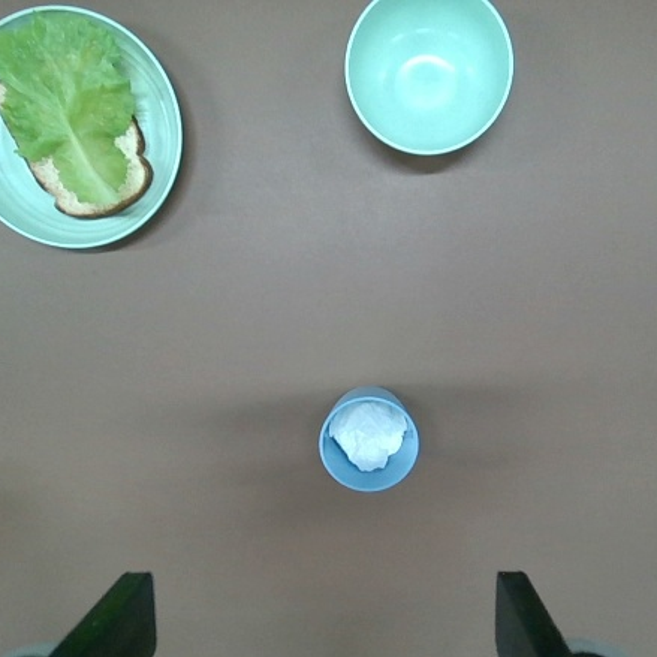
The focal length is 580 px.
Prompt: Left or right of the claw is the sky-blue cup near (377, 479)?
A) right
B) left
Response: A

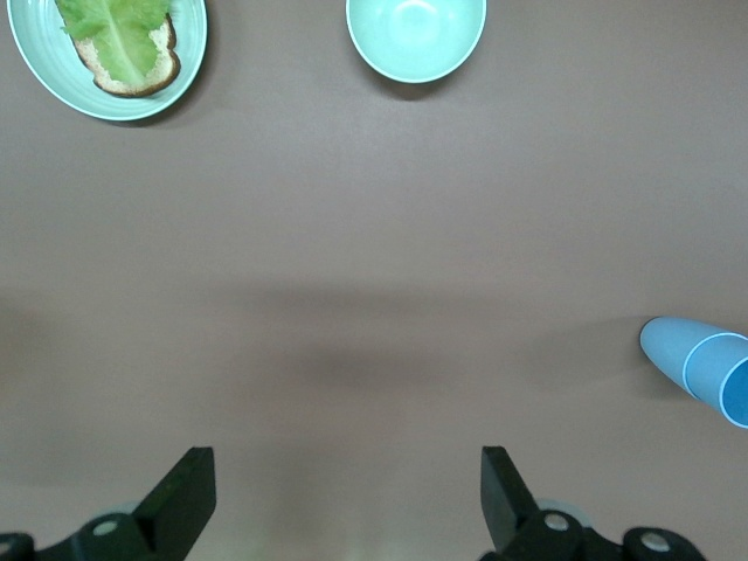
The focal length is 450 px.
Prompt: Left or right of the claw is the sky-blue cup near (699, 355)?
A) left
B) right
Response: B

